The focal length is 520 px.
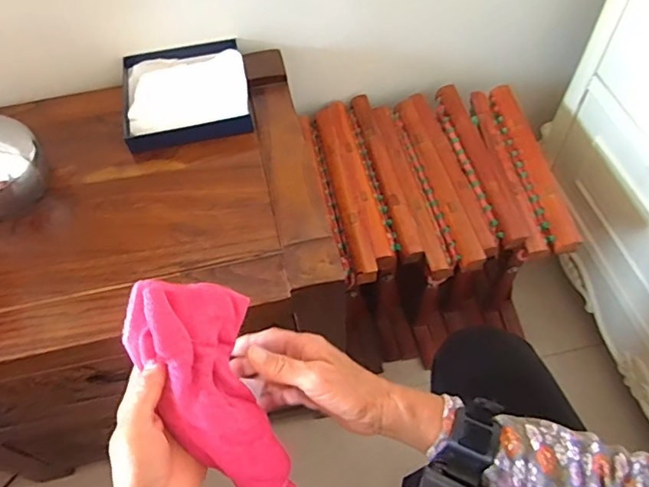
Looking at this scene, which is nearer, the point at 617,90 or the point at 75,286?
the point at 75,286

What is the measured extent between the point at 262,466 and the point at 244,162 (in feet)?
1.26

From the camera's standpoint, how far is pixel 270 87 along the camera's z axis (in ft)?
2.38

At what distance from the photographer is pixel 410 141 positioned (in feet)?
2.67

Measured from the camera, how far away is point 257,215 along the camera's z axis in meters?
0.60

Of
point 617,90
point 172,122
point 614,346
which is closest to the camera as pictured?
point 172,122

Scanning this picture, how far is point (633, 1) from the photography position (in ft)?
2.28

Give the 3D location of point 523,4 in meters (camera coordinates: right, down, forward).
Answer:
(0.332, -0.398, 0.867)

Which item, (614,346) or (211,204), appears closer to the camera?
(211,204)

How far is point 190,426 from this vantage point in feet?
1.18

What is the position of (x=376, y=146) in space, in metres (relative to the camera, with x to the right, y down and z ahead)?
(0.081, -0.151, 0.805)

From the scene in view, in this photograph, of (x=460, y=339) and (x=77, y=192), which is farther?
(x=77, y=192)

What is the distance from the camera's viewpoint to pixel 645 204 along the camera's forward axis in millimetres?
763

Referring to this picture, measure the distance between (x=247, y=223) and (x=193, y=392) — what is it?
262 mm

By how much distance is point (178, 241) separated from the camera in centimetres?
58.2

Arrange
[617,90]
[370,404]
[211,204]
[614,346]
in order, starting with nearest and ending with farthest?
[370,404] < [211,204] < [617,90] < [614,346]

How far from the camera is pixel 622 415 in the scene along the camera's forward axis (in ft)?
2.94

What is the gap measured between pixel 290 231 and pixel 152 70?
351 millimetres

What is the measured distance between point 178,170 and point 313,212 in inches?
7.23

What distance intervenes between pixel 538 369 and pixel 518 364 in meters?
0.02

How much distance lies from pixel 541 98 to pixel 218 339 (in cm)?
79.0

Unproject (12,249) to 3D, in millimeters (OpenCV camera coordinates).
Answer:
(-357, 7, 585)

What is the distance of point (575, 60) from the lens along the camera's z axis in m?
0.85
